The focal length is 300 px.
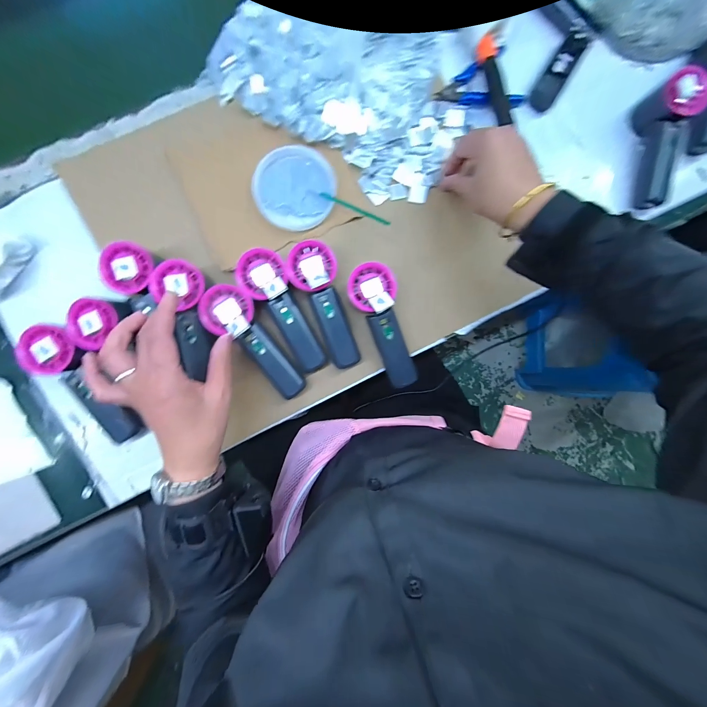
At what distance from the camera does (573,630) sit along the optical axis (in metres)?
0.138

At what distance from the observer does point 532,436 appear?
1.157 m

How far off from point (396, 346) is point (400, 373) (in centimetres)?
3.5

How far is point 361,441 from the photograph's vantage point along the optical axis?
1.251ft

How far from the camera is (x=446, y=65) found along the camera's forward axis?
39.5cm

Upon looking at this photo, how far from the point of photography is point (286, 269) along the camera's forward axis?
34.4 centimetres

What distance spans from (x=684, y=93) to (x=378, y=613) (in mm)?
657

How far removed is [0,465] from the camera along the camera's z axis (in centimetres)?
46.8

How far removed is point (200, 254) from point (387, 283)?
0.797 feet

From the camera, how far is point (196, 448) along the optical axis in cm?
27.8

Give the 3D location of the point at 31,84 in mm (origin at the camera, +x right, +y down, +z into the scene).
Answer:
(-483, -404, 447)

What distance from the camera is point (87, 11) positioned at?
1.354 feet

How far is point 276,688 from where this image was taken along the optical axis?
16.5 cm

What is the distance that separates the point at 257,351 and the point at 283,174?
228 mm

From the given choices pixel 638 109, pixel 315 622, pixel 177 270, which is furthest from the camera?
pixel 638 109

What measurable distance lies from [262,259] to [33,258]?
0.994 feet

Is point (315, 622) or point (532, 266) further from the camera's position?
point (532, 266)

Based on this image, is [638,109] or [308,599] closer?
[308,599]

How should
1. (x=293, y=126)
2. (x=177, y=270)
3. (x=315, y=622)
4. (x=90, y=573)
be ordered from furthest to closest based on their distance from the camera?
(x=90, y=573) → (x=293, y=126) → (x=177, y=270) → (x=315, y=622)

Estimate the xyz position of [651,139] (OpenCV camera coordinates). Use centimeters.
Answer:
(40.8, -29.3, 40.8)

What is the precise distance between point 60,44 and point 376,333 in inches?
24.01

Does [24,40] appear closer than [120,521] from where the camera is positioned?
Yes

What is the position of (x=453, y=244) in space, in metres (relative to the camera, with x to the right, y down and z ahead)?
(0.154, -0.167, 0.456)
